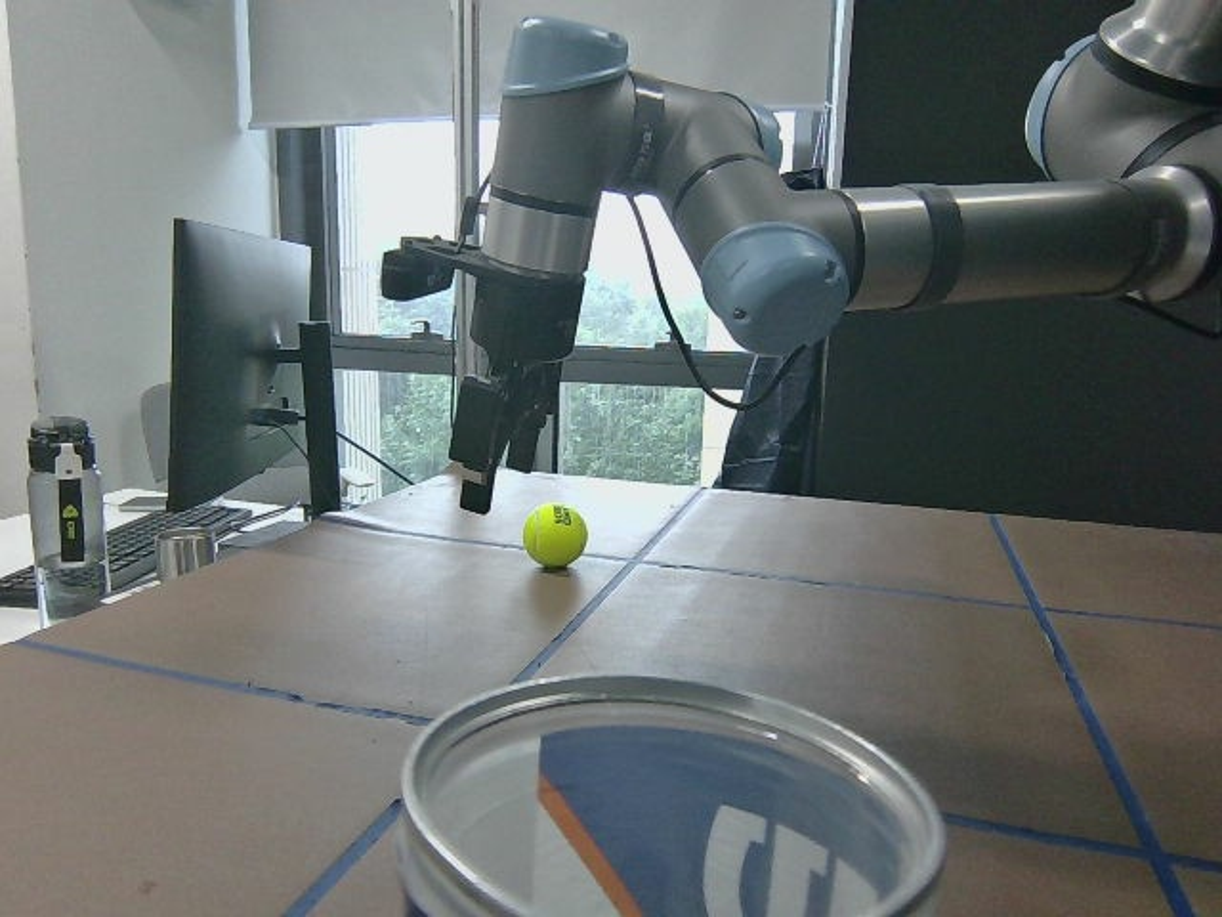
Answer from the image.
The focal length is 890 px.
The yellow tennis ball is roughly 6.4 centimetres across.
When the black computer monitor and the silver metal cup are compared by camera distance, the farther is the black computer monitor.
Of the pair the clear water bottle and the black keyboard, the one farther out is the black keyboard.
